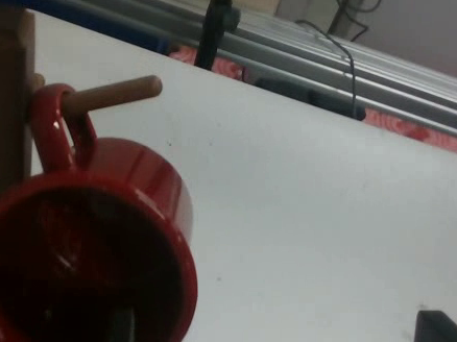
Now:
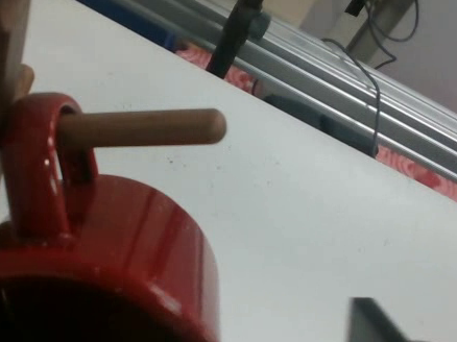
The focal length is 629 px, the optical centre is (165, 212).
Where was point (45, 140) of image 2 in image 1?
[54, 111]
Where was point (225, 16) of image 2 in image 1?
[203, 14]
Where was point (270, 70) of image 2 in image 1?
[253, 56]
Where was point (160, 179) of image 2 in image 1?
hidden
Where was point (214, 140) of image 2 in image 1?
[155, 93]
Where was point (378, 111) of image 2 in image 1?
[353, 76]
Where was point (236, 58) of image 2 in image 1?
[218, 50]
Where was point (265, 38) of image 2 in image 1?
[243, 28]
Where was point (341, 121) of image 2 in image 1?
[325, 92]
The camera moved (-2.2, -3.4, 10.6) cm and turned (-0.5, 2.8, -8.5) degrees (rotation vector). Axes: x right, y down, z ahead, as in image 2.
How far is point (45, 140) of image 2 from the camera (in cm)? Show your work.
In image 1: (54, 111)
Lens distortion: small
Corrected for the turn = (54, 111) rotated by (0.5, -2.8, 8.5) degrees = (39, 87)
Shift in y = 87 - 140 = -53 px
Pixels from centre = 87 - 212 = -125 px
Depth = (focal length · move down - pixels from centre · move ahead) / shift = (629 · (-3.4) - (-125) · 10.6) / (-53) = (-2138.6 - (-1325)) / (-53) = -813.6 / (-53) = 15.4 cm
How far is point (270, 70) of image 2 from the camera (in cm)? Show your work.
In image 1: (253, 56)
Lens distortion: small
Corrected for the turn = (253, 56) rotated by (0.5, -2.8, 8.5) degrees = (244, 64)
Shift in x = 244 - 270 = -26 px
Pixels from centre = 244 - 165 = 79 px
Depth = (focal length · move right - pixels from centre · move ahead) / shift = (629 · (-2.2) - 79 · 10.6) / (-26) = (-1383.8 - 837.4) / (-26) = -2221.2 / (-26) = 85.4 cm
